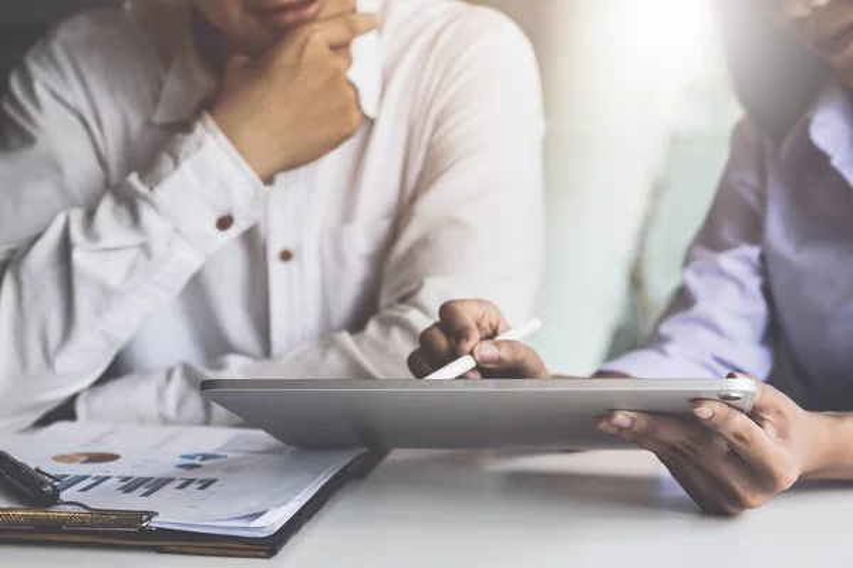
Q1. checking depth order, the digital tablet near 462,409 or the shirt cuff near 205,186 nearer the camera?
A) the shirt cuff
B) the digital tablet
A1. B

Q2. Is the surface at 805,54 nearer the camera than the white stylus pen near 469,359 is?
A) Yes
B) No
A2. B

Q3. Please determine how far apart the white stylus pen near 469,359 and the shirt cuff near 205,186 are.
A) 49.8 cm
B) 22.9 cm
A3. B

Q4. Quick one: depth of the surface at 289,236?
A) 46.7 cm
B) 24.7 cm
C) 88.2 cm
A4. C

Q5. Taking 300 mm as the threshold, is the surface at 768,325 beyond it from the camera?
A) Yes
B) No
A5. A

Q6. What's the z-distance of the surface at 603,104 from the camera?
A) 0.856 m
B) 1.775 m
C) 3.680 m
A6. A

